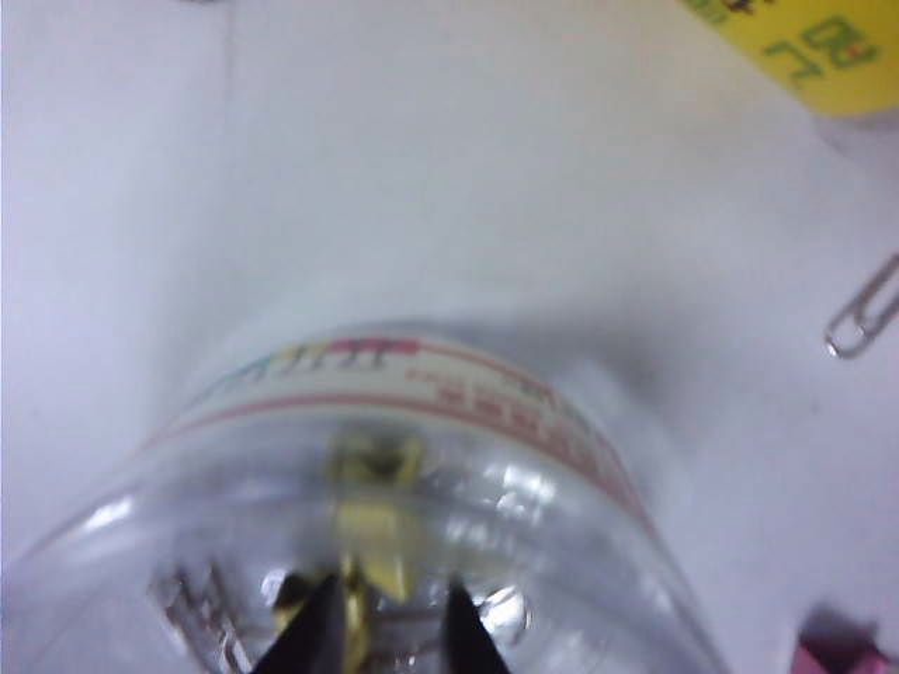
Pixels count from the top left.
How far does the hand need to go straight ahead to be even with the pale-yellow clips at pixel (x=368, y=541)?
It's 20 mm.

